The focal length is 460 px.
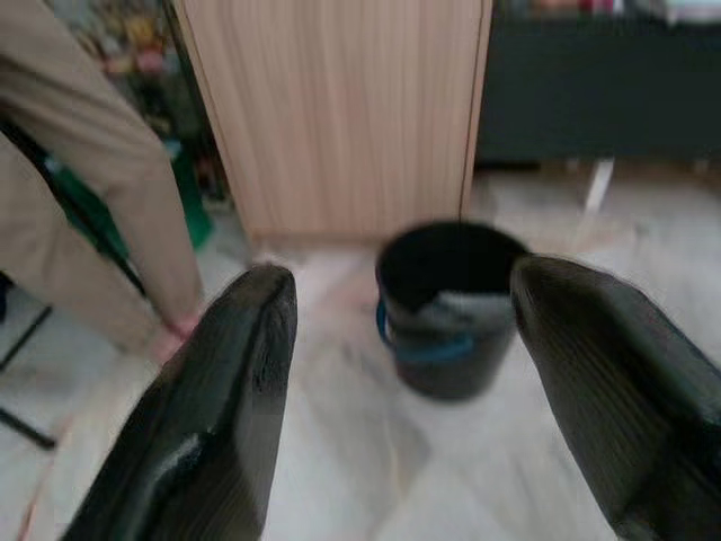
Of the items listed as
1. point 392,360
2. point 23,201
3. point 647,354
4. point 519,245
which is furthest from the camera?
point 392,360

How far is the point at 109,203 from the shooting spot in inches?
31.91

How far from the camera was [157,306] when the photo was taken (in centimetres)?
96.5

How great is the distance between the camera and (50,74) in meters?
0.663

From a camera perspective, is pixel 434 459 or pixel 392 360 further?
pixel 392 360

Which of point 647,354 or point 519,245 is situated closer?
point 647,354

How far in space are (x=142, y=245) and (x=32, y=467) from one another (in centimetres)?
49.0

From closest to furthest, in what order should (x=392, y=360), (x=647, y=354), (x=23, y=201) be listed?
1. (x=647, y=354)
2. (x=23, y=201)
3. (x=392, y=360)

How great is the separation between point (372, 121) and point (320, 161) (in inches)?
6.32

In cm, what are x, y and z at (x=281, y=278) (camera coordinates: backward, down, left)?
(-8.6, 0.3, 1.4)

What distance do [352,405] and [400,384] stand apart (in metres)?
0.110

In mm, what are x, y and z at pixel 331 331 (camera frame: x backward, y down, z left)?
(-1078, 160, 62)

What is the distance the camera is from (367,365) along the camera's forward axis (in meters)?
1.004

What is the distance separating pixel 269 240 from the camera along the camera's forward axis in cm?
128.0

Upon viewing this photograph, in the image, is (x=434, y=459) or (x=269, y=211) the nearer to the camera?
(x=434, y=459)

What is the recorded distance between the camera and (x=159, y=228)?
864mm

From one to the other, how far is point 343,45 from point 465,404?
74.2cm

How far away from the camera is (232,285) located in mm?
82

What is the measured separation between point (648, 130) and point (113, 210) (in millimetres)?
1152

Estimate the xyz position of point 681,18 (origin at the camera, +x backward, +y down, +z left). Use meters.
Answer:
(-0.868, -0.462, -0.611)

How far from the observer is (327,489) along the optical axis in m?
0.830

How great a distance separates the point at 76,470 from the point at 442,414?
0.717m

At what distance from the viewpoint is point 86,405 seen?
0.979 metres
